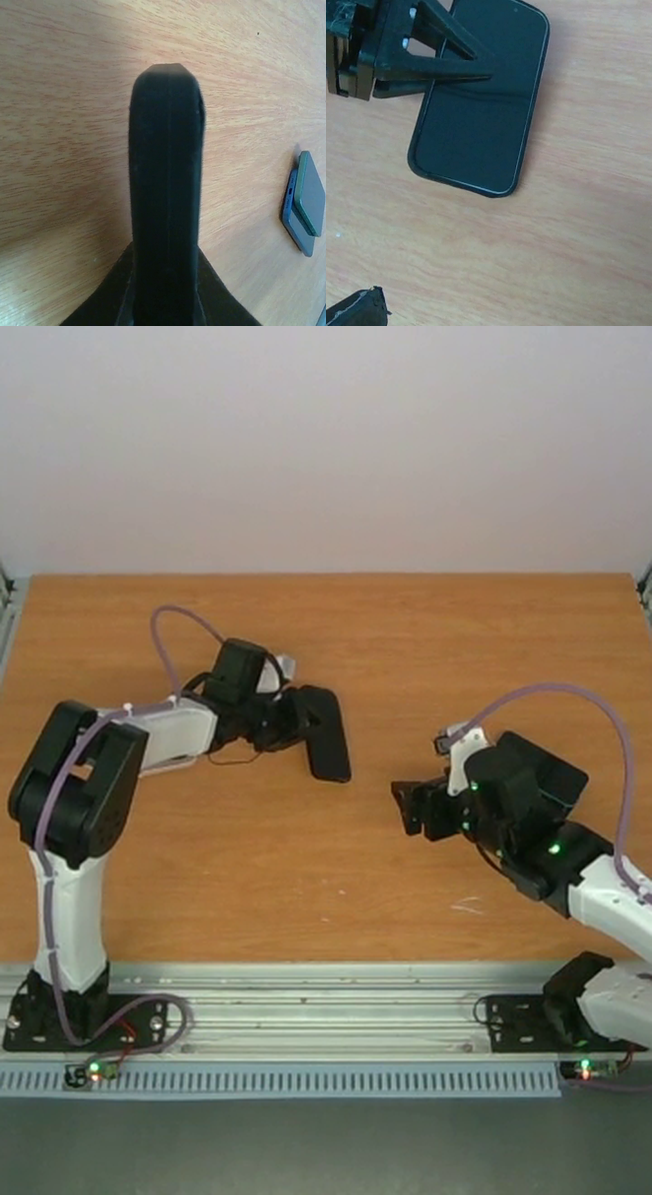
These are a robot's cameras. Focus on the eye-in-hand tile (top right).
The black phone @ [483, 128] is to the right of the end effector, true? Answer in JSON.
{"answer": false}
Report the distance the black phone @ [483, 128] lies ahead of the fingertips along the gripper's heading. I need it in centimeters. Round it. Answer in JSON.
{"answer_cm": 18}
